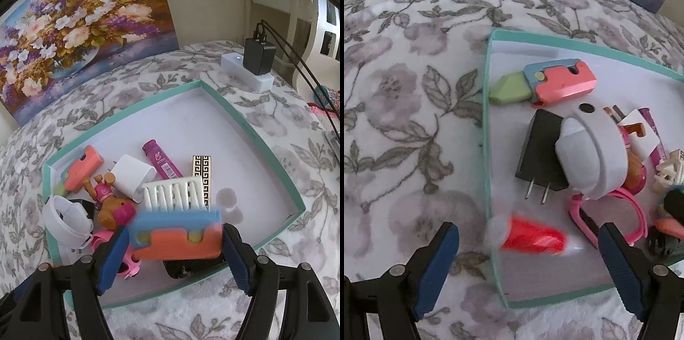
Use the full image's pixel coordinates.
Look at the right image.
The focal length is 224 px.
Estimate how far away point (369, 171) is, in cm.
14.9
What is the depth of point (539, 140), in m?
0.158
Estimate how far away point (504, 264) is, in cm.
15.6
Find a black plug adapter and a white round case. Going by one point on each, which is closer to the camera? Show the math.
Black plug adapter: pixel (539, 150), depth ≈ 15.7 cm
White round case: pixel (586, 153), depth ≈ 12.7 cm
Depths: 12.7 < 15.7
Closer to the camera: white round case
